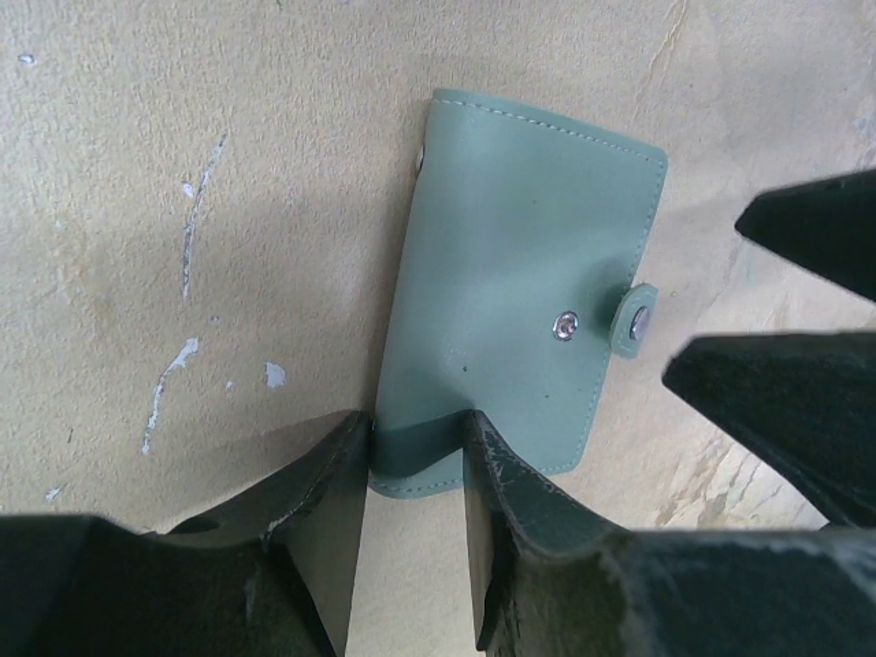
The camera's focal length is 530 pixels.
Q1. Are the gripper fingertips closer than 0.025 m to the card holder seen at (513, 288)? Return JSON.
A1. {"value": false}

